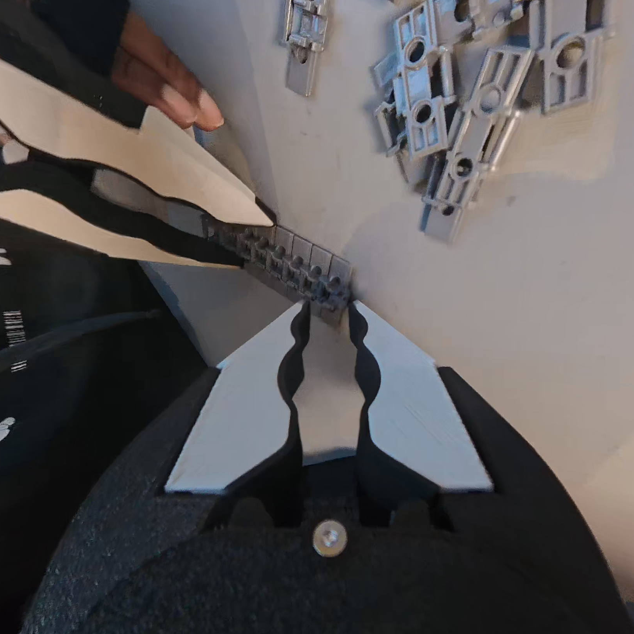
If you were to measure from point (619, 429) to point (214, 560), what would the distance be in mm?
132

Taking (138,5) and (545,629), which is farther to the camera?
(138,5)

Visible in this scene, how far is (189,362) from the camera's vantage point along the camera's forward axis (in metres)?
0.29

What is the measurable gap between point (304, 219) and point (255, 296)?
70 millimetres

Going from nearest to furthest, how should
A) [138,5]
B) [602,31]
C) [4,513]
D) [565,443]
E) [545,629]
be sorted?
1. [545,629]
2. [602,31]
3. [565,443]
4. [138,5]
5. [4,513]

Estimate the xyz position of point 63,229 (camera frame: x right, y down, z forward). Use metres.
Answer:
(-0.111, -0.038, 0.147)

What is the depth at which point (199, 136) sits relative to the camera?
17.6cm

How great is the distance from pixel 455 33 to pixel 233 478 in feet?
0.41

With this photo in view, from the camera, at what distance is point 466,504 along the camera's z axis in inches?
2.23

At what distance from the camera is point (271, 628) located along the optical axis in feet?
0.13

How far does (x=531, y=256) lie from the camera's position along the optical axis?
99 mm

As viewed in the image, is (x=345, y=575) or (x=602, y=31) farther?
(x=602, y=31)

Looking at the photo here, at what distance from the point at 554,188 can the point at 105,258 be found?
0.32 meters

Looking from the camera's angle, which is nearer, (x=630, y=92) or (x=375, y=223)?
(x=630, y=92)

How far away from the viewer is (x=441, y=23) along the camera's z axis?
9.1cm

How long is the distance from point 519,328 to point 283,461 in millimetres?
96

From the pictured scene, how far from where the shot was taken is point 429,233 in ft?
0.38

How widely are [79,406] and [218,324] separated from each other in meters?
0.12

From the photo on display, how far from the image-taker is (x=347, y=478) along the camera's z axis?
19.7 centimetres

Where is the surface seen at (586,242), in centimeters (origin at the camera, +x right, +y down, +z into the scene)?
(8.0, -2.2, 8.9)

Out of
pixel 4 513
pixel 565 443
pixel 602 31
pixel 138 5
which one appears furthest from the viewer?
pixel 4 513

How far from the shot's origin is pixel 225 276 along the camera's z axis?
21.7cm

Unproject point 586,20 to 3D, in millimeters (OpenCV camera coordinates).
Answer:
(63, -69, 74)
